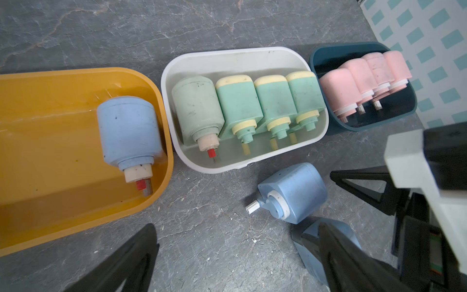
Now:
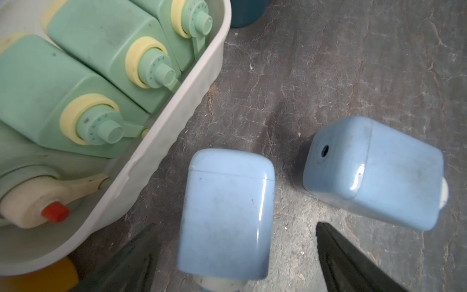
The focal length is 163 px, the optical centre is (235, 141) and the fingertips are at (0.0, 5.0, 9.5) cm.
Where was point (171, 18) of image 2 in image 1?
[300, 115]
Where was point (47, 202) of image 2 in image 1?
[213, 147]
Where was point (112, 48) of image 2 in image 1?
[277, 114]
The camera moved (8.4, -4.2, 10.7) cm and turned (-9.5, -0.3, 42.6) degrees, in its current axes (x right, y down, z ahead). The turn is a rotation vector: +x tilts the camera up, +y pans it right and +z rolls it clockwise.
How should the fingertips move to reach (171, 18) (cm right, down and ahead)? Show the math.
Same point in image 1: (300, 115)
Lens distortion: small
Without the rotation = (300, 115) rotated by (9.5, 0.3, -42.6) degrees = (258, 48)
Disparity in x = 258 − 171 = 87 px
Pixels from centre = 258 − 235 = 23 px
Depth = (focal length × move right − pixels from centre × move ahead) ÷ disparity = (163 × 8.4 − 23 × 10.7) ÷ 87 = (1369.2 − 246.1) ÷ 87 = 1123.1 ÷ 87 = 12.9 cm
Right of the camera ≈ -5.1 cm
Down from the camera ≈ -9.1 cm
Offset = (right, down, depth) − fingertips = (-5.1, -9.1, 12.9) − (0.0, 5.0, 9.5) = (-5.1, -14.1, 3.4) cm
Between the fingers? no
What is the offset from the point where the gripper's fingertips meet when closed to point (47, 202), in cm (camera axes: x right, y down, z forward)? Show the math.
Same point in image 1: (213, 147)
Lens distortion: small
Without the rotation = (213, 147) rotated by (9.5, 0.3, -42.6) degrees = (214, 135)
Disparity in x = 214 − 47 = 167 px
Pixels from centre = 214 − 235 = -21 px
Depth = (focal length × move right − pixels from centre × move ahead) ÷ disparity = (163 × 8.4 − (-21) × 10.7) ÷ 167 = (1369.2 − (-224.7)) ÷ 167 = 1593.9 ÷ 167 = 9.5 cm
Right of the camera ≈ -10.9 cm
Down from the camera ≈ 3.3 cm
Offset = (right, down, depth) − fingertips = (-10.9, 3.3, 9.5) − (0.0, 5.0, 9.5) = (-10.9, -1.7, 0.0) cm
Between the fingers? no
